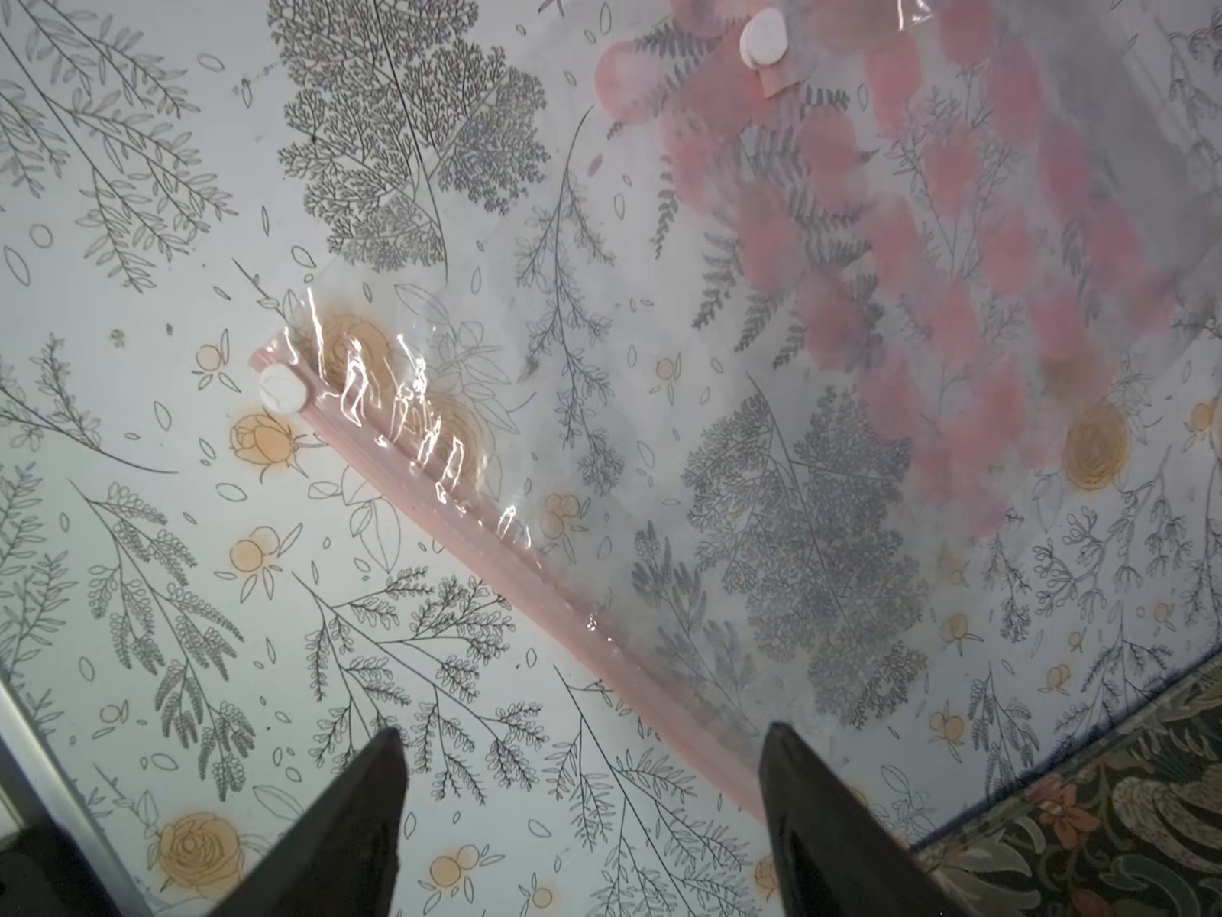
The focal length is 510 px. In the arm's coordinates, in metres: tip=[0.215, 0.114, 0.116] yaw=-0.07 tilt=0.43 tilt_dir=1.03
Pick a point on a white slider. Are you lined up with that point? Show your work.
White slider: pixel (282, 390)
Spot straight below the gripper: (525, 579)
Offset right in the picture ~ -0.081 m
Offset up in the picture ~ 0.066 m
Picture right, in the arm's axes = (cos(yaw), sin(yaw)) = (cos(-0.07), sin(-0.07)) = (0.998, -0.070)
Picture up, in the arm's axes = (-sin(yaw), cos(yaw)) = (0.070, 0.998)
Move = offset right * picture right + offset up * picture up = -0.081 * (0.998, -0.070) + 0.066 * (0.070, 0.998) = (-0.076, 0.072) m
Target = tip + move = (0.215, 0.114) + (-0.076, 0.072) = (0.139, 0.186) m
Length of the move = sqrt((-0.076)**2 + 0.072**2) = 0.105 m
Lined up (within 0.02 m)? 0.105 >= 0.02, so no
